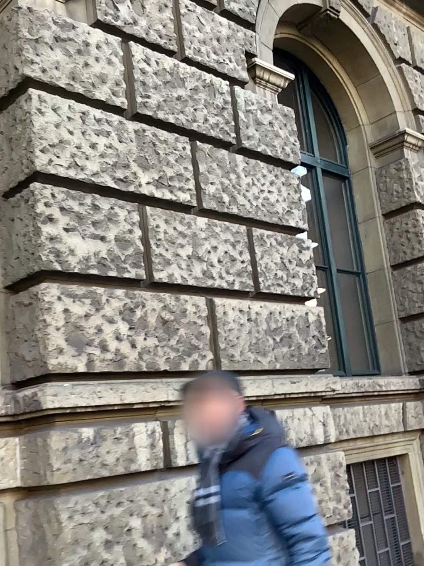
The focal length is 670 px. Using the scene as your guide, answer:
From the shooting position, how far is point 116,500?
323 centimetres

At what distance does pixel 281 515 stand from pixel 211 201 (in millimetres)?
2452

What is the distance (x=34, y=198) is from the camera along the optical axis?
3.42m

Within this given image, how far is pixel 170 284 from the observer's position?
3.84 meters

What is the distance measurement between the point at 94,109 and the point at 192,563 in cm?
247

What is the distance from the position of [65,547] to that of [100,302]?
118cm

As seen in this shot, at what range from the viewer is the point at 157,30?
4.29 m

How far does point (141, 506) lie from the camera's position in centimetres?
328

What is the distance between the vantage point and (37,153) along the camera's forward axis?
3.47m

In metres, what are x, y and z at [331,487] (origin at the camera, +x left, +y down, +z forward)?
(-0.79, 1.35, 4.37)

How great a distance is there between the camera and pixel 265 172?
15.7 feet

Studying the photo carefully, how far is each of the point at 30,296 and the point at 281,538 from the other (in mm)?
1799

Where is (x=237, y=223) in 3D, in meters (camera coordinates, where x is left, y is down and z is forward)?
(-0.16, -0.38, 4.40)

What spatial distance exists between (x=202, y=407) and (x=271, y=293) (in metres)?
2.15

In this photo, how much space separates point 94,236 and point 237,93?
1793mm

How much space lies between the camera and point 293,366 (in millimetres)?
4459

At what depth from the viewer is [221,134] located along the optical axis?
450 centimetres

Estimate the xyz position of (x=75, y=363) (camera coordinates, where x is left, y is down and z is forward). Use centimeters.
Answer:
(66, 39, 327)
